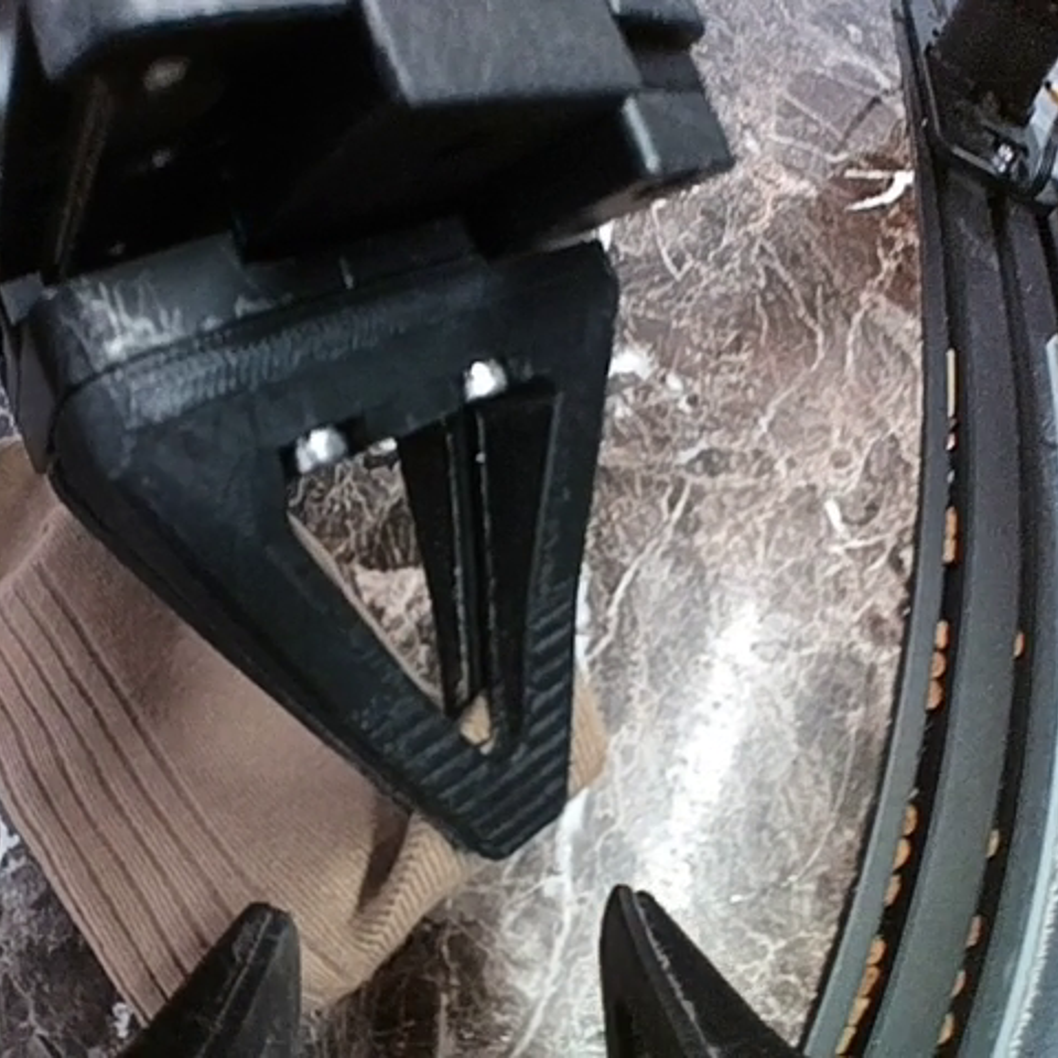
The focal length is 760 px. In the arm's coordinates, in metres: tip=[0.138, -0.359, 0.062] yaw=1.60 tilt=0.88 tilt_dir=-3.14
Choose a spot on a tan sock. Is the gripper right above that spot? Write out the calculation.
Tan sock: pixel (170, 799)
Spot straight below the gripper: (438, 912)
Error right in the picture ≈ -0.053 m
Error up in the picture ≈ 0.022 m
Picture right, in the arm's axes = (cos(yaw), sin(yaw)) = (cos(1.60), sin(1.60)) = (-0.029, 1.000)
Picture up, in the arm's axes = (-sin(yaw), cos(yaw)) = (-1.000, -0.029)
Move = error right × picture right + error up × picture up = -0.053 × (-0.029, 1.000) + 0.022 × (-1.000, -0.029) = (-0.020, -0.054) m
Target = tip + move = (0.138, -0.359) + (-0.020, -0.054) = (0.118, -0.413) m
Length of the move = √((-0.020)² + (-0.054)²) = 0.058 m
Lined up (within 0.02 m)? 0.058 ≥ 0.02, so no
